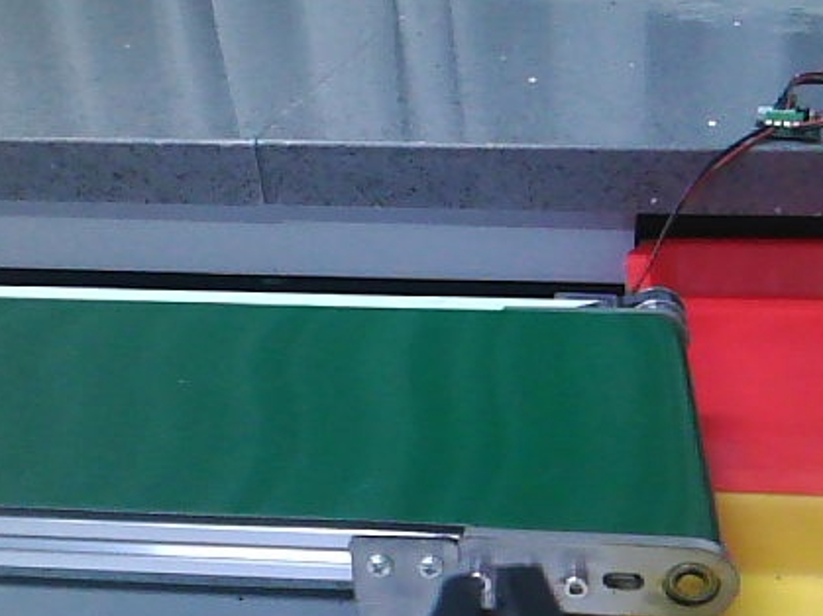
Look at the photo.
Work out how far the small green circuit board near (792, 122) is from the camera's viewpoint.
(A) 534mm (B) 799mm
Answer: (A)
